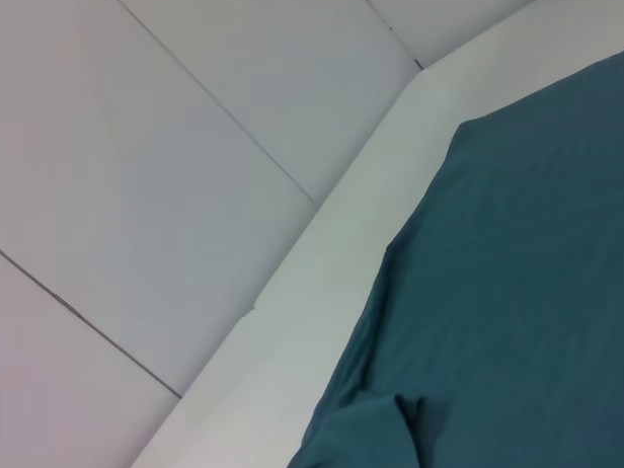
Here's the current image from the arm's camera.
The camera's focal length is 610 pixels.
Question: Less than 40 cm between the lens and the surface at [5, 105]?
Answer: No.

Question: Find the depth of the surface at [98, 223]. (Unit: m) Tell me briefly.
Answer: The surface at [98, 223] has a depth from the camera of 0.847 m.

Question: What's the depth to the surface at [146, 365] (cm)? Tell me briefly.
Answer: The surface at [146, 365] has a depth from the camera of 85.6 cm.

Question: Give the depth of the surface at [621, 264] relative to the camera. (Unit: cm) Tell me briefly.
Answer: The surface at [621, 264] is at a depth of 39.6 cm.

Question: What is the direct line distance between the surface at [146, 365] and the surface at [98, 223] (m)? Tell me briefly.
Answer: The distance separating the surface at [146, 365] and the surface at [98, 223] is roughly 0.206 m.

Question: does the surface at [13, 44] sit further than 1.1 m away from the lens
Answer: No.

